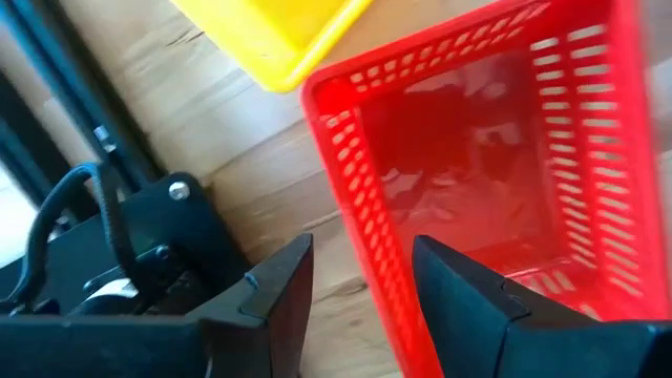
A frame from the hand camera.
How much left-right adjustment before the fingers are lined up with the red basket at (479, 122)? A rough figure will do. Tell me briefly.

6 centimetres to the right, roughly.

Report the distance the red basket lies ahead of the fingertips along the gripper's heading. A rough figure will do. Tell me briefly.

Roughly 8 centimetres.

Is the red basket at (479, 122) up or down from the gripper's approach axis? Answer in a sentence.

Shift up.

